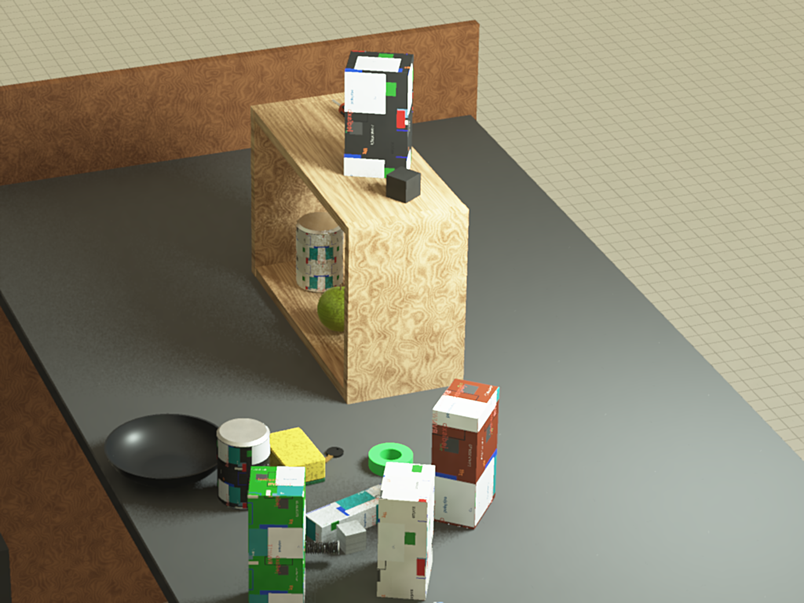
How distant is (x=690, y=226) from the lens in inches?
275.12

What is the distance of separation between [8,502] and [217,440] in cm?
130.1

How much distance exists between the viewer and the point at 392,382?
4.456 meters

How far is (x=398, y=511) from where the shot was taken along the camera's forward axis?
12.899 ft

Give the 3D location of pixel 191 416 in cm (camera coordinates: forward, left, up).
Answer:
(432.2, 30.5, -16.6)

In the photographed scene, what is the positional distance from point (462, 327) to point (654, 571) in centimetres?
57.1

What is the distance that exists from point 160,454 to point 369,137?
1.851ft

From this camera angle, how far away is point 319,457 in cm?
423.5

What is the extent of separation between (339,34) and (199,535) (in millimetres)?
3950

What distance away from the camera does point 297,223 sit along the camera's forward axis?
468.7cm

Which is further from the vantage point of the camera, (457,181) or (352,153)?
(457,181)

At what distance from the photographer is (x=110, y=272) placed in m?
4.796

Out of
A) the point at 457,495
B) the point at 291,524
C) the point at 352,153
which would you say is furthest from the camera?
the point at 352,153

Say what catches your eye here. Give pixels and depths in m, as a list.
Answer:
- sponge (297, 454): 4.241 m
- block (351, 537): 4.079 m

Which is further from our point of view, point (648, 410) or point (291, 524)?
point (648, 410)

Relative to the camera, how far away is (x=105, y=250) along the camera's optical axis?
486.5 cm

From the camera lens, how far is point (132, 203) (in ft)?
16.448

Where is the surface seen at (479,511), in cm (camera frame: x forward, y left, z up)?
(415.6, -10.7, -29.2)
